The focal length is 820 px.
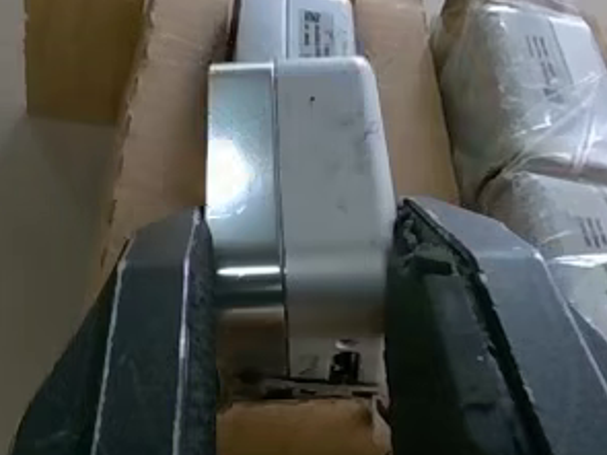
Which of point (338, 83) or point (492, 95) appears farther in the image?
point (492, 95)

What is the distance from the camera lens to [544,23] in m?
0.172

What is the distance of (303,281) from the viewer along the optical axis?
9.5cm

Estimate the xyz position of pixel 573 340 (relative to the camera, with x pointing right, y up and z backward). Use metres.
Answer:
(0.022, -0.009, -0.070)

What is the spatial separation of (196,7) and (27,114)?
4.8 centimetres

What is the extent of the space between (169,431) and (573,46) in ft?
0.448

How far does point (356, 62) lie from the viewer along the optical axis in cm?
11.3

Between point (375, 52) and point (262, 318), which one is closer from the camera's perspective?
point (262, 318)

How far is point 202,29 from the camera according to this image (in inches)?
6.33

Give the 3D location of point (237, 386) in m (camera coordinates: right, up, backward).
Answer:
(-0.009, -0.020, -0.105)

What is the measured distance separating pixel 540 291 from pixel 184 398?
3.3 cm

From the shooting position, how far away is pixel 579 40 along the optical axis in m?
0.171

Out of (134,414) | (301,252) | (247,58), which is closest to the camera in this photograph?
(134,414)

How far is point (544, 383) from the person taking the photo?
2.58 inches

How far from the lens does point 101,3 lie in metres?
0.155

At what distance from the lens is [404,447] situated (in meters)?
0.083

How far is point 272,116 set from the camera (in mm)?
107

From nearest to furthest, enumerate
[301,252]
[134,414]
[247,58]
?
[134,414] → [301,252] → [247,58]

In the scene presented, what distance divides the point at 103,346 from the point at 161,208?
6.6cm

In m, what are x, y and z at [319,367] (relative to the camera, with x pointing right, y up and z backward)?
(0.002, -0.017, -0.104)

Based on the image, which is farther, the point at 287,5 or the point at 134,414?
the point at 287,5

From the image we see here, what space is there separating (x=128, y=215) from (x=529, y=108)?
7.8cm
